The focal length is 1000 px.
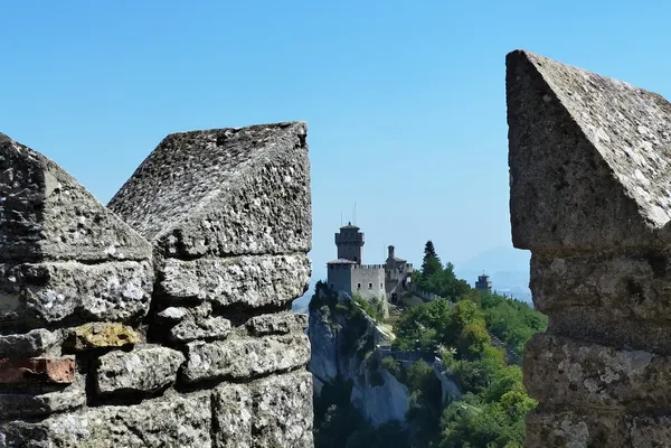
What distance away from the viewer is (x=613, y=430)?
9.59 feet

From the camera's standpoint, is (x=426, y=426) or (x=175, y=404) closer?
(x=175, y=404)

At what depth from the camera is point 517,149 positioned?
325 centimetres

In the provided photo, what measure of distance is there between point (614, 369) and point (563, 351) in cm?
17

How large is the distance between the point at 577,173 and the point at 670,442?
2.73ft

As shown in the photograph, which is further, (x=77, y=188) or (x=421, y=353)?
(x=421, y=353)

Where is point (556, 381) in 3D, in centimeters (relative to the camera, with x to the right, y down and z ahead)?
(67, 48, 306)

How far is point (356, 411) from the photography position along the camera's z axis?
7681 cm

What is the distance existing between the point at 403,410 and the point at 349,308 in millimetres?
10103

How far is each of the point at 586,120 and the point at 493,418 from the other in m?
57.4

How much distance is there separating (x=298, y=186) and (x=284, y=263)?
27 cm

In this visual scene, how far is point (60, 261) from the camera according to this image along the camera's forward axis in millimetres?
2451

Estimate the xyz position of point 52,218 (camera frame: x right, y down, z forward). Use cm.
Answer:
(-69, -1, 243)

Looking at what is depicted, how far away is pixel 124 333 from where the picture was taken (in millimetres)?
2623

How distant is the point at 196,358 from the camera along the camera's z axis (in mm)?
2828

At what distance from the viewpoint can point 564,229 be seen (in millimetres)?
3070

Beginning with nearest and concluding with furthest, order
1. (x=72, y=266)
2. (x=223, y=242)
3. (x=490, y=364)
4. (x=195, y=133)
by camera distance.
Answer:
(x=72, y=266) → (x=223, y=242) → (x=195, y=133) → (x=490, y=364)

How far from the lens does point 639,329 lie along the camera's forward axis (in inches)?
116

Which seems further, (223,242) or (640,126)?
(640,126)

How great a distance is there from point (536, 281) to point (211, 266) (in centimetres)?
104

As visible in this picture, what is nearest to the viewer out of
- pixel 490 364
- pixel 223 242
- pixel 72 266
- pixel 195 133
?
pixel 72 266

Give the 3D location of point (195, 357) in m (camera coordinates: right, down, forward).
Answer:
(-0.40, 0.38, 2.83)

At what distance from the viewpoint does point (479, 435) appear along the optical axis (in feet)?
192
